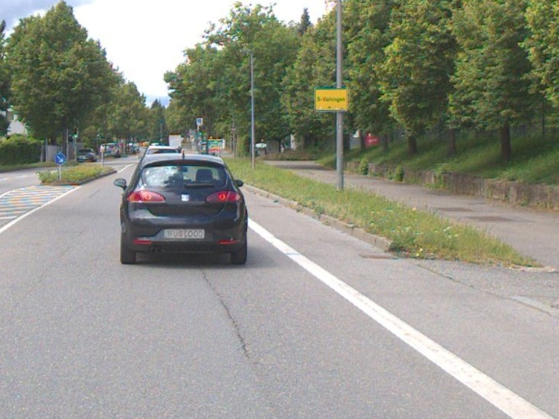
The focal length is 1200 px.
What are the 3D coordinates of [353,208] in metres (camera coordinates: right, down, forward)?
(1.48, -0.01, 24.52)

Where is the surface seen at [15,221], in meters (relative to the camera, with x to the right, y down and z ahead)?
(-5.31, 0.23, 23.84)

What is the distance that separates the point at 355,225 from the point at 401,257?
433 cm

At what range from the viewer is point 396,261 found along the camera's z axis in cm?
1722

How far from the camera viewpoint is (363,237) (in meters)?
21.5

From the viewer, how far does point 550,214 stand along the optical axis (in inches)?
1281

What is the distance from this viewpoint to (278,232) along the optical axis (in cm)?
2220

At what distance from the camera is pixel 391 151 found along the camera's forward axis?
7087 centimetres

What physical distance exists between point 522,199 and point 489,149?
13.5 meters

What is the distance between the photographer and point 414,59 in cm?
4385

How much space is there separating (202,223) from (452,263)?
171 inches

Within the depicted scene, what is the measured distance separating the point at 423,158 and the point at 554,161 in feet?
61.6

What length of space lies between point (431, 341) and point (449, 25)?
96.3 feet

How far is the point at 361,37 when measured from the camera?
177 feet

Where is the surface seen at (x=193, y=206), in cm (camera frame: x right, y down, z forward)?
(-108, -3, 1520)

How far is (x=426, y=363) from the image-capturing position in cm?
902

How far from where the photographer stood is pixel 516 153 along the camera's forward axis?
47.2 m

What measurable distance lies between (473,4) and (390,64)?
6276 mm
